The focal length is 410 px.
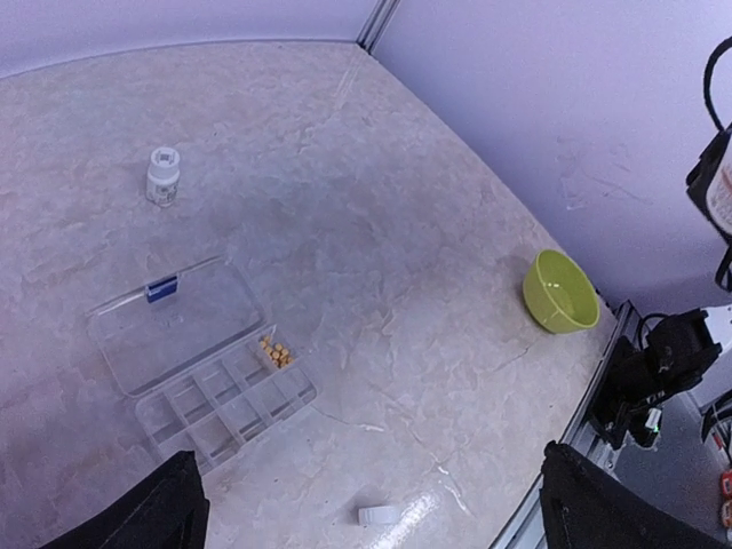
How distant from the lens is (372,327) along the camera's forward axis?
1.169 ft

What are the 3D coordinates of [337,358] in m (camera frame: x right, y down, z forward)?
(-0.024, 0.068, 0.324)

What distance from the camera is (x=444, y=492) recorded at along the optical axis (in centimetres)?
29.3

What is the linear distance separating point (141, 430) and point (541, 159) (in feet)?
2.276

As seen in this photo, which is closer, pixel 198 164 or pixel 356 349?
pixel 356 349

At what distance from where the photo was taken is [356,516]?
255 millimetres

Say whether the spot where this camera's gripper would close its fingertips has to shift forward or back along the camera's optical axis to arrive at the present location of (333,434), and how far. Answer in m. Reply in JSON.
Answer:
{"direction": "forward", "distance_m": 0.192}

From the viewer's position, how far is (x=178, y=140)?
1.255 feet

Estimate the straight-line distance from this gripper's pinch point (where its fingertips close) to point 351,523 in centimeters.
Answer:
20.1

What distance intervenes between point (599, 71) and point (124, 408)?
73.8cm

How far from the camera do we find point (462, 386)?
1.186 ft

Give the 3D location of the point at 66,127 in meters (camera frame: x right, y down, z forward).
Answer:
(-0.316, -0.155, 0.324)

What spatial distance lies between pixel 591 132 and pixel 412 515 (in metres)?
0.613

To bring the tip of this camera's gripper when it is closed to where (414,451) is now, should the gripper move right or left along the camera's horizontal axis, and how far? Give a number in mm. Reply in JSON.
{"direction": "right", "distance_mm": 37}

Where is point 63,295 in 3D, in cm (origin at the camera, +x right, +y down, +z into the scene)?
(-23.0, 1.6, 24.6)

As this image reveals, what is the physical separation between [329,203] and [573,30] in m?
0.504

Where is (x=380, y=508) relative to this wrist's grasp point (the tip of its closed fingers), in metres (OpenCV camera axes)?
(0.008, 0.120, 0.169)

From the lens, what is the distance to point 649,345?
16.01 inches

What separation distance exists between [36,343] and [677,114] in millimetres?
804

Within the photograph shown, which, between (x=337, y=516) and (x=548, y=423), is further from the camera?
(x=548, y=423)

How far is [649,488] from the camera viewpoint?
38.5cm

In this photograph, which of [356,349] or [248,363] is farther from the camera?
[356,349]

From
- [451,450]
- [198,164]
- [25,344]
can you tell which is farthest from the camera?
[198,164]

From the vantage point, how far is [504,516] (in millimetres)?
299

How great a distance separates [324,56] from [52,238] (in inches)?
21.20

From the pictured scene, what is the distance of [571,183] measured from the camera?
2.053ft

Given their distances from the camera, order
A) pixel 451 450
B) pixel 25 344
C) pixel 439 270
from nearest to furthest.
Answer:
pixel 25 344
pixel 451 450
pixel 439 270
